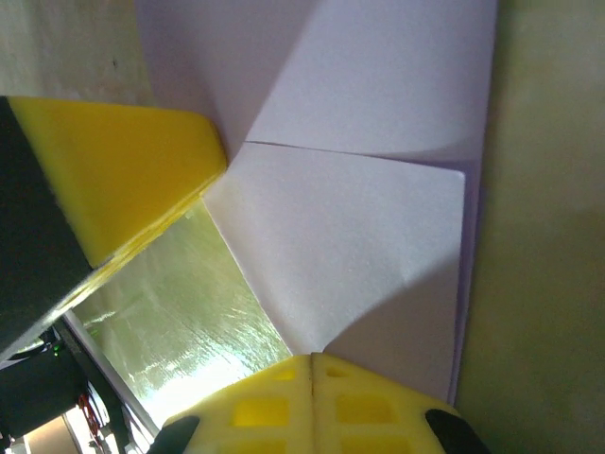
estimated depth of the sheet near [359, 236] (inches) = 2.9
sensor-to-surface at [126, 121] distance (inches) = 3.1
the surface at [198, 389] z distance from camera (inches) = 6.2
depth of the surface at [265, 239] (inches) = 3.8
